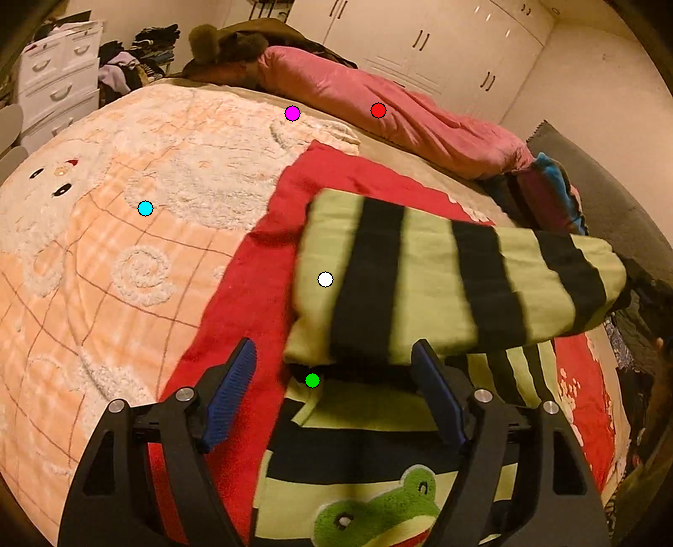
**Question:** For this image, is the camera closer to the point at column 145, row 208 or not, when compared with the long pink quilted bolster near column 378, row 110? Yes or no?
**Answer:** Yes.

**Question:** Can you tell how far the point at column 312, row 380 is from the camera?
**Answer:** 169 mm.

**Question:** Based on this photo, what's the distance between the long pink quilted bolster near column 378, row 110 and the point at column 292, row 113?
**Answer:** 238 mm.

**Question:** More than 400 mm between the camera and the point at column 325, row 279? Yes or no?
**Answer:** No.

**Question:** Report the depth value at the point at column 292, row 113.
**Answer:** 546 mm.

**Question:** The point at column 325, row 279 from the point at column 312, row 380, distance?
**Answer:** 70 mm.

